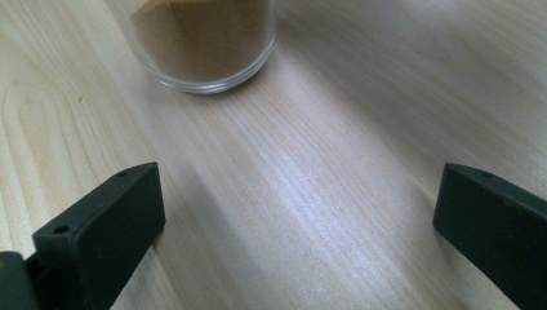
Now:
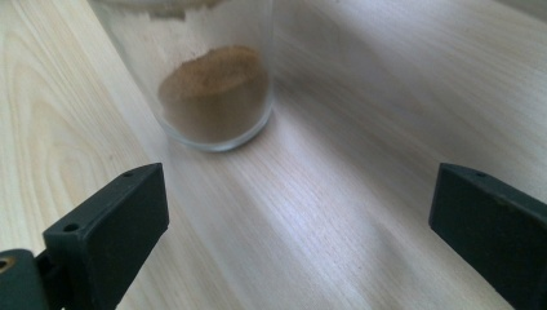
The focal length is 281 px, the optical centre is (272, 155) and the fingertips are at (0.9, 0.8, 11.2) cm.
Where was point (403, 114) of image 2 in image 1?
[426, 62]
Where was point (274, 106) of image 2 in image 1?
[274, 46]
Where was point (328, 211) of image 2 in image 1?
[335, 166]
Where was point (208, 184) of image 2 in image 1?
[194, 131]
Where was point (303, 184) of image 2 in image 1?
[307, 135]
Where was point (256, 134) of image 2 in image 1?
[251, 76]
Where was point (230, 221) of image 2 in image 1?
[218, 174]
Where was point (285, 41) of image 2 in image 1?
out of view
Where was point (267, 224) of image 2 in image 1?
[262, 179]
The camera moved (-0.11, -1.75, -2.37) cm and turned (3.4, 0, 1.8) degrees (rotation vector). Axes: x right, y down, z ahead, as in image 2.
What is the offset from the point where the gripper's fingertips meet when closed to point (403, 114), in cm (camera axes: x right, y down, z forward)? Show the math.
In image 1: (426, 62)
Lens distortion: small
With the camera's turn undone = (426, 62) rotated by (-3.4, 0, -1.8) degrees = (421, 75)
Shift in y = 75 - 114 = -39 px
Pixels from centre = 75 - 155 = -80 px
Depth = (focal length * move down - pixels from centre * move ahead) / shift = (281 * (-1.75) - (-80) * (-2.37)) / (-39) = (-491.75 - 189.6) / (-39) = -681.35 / (-39) = 17.5 cm
Right of the camera = (x - centre x) * depth / focal length = (403 - 272) * 17.5 / 281 = 8.2 cm
Down from the camera = (y - centre y) * depth / focal length = (114 - 155) * 17.5 / 281 = -2.6 cm
From the fingertips = (right, down, depth) - fingertips = (8.2, -2.6, 17.5) - (0.9, 0.8, 11.2) = (7.3, -3.4, 6.3) cm
Between the fingers? no
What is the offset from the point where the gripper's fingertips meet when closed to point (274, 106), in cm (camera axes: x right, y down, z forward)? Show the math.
In image 1: (274, 46)
Lens distortion: small
With the camera's turn undone = (274, 46) rotated by (-3.4, 0, -1.8) degrees = (271, 65)
Shift in y = 65 - 106 = -41 px
Pixels from centre = 65 - 155 = -90 px
Depth = (focal length * move down - pixels from centre * move ahead) / shift = (281 * (-1.75) - (-90) * (-2.37)) / (-41) = (-491.75 - 213.3) / (-41) = -705.05 / (-41) = 17.2 cm
Right of the camera = (x - centre x) * depth / focal length = (274 - 272) * 17.2 / 281 = 0.1 cm
Down from the camera = (y - centre y) * depth / focal length = (106 - 155) * 17.2 / 281 = -3.0 cm
From the fingertips = (right, down, depth) - fingertips = (0.1, -3.0, 17.2) - (0.9, 0.8, 11.2) = (-0.8, -3.8, 6.0) cm
Between the fingers? no
